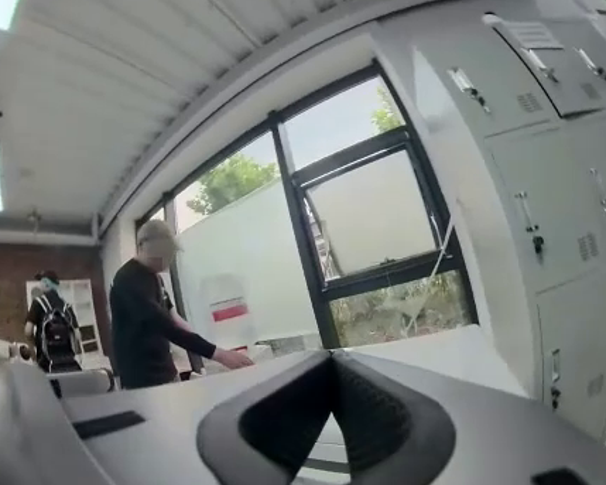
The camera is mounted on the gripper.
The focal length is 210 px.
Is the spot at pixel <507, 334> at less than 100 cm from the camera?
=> yes
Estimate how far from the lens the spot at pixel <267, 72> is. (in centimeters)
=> 141.5 cm
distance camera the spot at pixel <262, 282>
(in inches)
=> 67.5 in
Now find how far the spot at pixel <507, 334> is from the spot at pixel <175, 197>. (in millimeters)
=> 3094 mm
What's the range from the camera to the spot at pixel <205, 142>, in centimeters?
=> 185.4 cm
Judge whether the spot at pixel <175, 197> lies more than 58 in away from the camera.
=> yes
